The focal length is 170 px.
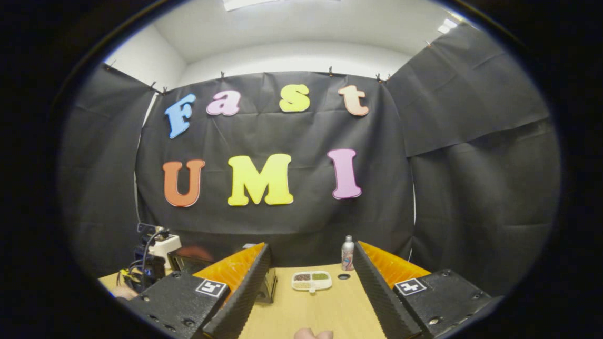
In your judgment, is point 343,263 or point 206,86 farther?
point 206,86

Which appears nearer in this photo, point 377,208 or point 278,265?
point 278,265

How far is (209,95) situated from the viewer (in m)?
0.937

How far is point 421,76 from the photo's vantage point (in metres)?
0.687

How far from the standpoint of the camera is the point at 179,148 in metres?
0.833

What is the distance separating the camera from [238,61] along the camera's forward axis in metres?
1.068

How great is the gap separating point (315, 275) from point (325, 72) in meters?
1.444

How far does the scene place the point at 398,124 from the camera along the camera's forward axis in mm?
994

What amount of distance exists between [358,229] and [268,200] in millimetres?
542

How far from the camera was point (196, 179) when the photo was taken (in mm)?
844

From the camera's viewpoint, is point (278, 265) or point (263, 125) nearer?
point (278, 265)

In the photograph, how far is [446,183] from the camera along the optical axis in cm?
63.8

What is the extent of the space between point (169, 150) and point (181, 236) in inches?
23.16

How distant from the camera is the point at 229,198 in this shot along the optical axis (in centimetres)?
86.7

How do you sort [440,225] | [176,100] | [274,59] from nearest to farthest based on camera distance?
1. [440,225]
2. [176,100]
3. [274,59]

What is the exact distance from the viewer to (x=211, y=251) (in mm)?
760

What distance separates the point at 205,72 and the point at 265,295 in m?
1.614

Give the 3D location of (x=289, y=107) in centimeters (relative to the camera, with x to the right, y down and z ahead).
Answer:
(-7.8, -44.4, 99.6)

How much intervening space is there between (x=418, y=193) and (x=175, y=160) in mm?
1499

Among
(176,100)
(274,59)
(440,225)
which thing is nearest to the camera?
(440,225)

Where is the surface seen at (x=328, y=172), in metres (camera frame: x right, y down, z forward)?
(0.151, 0.021, 0.925)

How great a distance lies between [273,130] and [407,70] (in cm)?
103.0

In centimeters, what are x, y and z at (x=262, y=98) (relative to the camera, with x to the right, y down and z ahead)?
(-25.6, -52.7, 100.3)
